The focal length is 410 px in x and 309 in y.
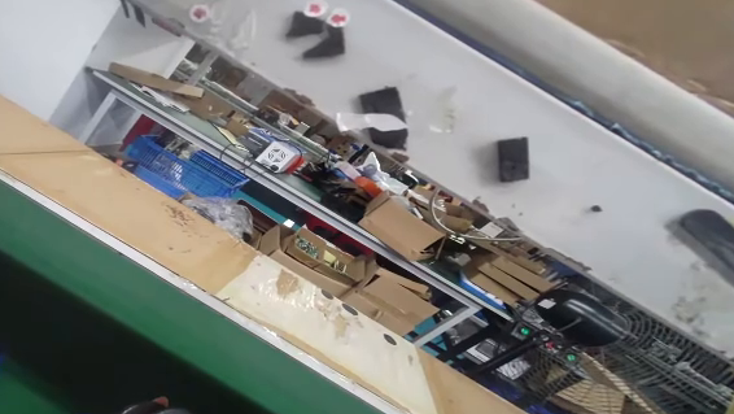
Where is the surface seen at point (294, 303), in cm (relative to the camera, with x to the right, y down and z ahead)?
(-14.5, 25.6, 78.6)

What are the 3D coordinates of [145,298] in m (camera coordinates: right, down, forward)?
(-0.311, 0.174, 0.510)

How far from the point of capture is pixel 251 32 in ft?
0.372

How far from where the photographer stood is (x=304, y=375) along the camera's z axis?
591 millimetres

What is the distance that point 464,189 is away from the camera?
0.422ft

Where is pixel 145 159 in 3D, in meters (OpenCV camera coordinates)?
(-1.353, -0.392, 2.270)

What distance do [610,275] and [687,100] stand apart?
0.062 m

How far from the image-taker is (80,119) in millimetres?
1928

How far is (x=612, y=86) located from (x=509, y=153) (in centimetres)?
2.9

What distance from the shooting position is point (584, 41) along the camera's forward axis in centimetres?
11.9

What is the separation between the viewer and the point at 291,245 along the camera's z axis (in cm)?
198.2

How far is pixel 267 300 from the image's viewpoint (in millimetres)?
722

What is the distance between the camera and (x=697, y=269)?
13.7cm

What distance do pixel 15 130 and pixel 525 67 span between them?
947 mm

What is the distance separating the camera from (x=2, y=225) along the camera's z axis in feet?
1.468

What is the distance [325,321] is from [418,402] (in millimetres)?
244
